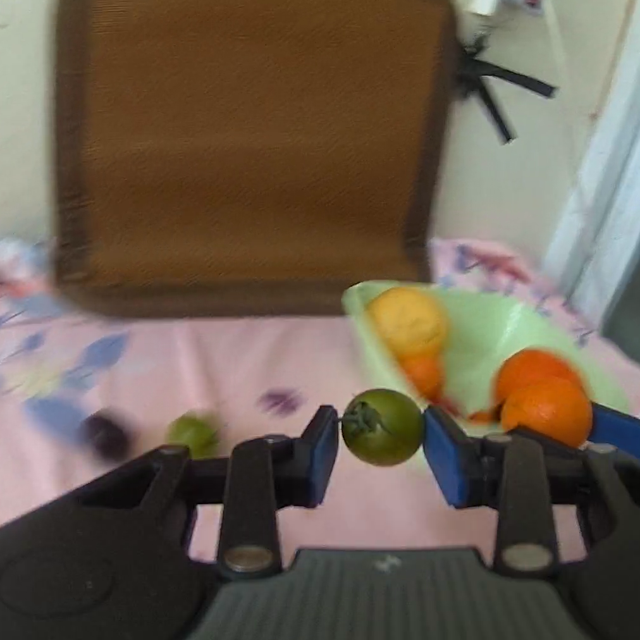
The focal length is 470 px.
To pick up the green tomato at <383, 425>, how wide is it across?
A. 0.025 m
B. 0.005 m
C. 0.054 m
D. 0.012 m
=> A.
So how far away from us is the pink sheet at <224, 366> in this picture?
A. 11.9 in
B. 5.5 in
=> A.
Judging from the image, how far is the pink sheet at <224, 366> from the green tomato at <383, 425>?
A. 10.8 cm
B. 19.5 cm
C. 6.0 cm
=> B.
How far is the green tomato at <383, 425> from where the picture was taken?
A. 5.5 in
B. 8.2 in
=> A.
